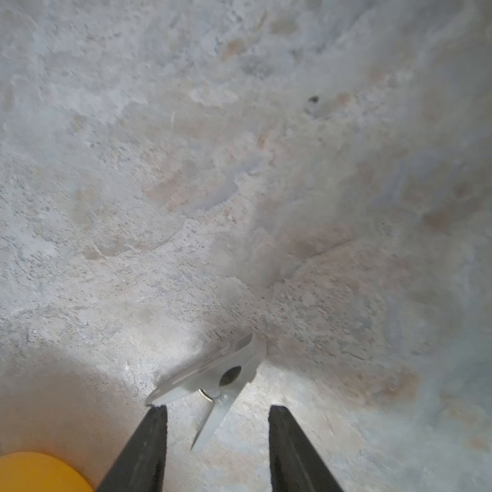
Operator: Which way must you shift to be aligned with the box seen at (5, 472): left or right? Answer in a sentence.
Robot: To grasp the box seen at (5, 472), the jaws have to slide left.
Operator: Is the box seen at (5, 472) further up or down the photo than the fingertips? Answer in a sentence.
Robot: In the photo, the box seen at (5, 472) appears further down.
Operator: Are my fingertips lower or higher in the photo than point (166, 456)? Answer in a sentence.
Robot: In the photo, the fingertips appear higher than point (166, 456).
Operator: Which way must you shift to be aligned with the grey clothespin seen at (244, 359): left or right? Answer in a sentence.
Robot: To grasp the grey clothespin seen at (244, 359), the jaws have to slide right.
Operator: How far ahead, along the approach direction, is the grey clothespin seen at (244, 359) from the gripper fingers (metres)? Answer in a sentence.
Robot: To be level with the grey clothespin seen at (244, 359), the gripper must still advance 0.025 m.
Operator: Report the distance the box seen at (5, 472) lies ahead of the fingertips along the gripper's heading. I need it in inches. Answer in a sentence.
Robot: Along where the gripper points, the separation between its tips and the box seen at (5, 472) is 0.4 in.
